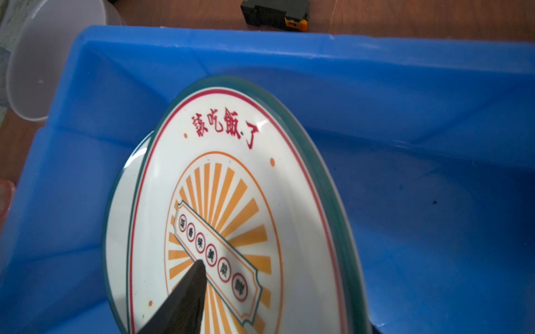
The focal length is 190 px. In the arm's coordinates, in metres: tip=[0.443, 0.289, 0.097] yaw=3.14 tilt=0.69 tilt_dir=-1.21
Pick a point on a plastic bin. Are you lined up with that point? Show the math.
Plastic bin: pixel (416, 114)
Going straight down, the gripper lands at: (254, 269)
Error right in the image ≈ 0.090 m
Error up in the image ≈ 0.077 m
Image right, in the arm's axes = (cos(yaw), sin(yaw)) = (cos(3.14), sin(3.14)) = (-1.000, 0.002)
Image up, in the arm's axes = (-sin(yaw), cos(yaw)) = (-0.002, -1.000)
Move = error right × image right + error up × image up = 0.090 × (-1.000, 0.002) + 0.077 × (-0.002, -1.000) = (-0.090, -0.077) m
New position = tip + move = (0.443, 0.289) + (-0.090, -0.077) = (0.353, 0.212) m
Length of the move = √((-0.090)² + (-0.077)²) = 0.118 m
Lined up (within 0.02 m)? 0.118 ≥ 0.02, so no
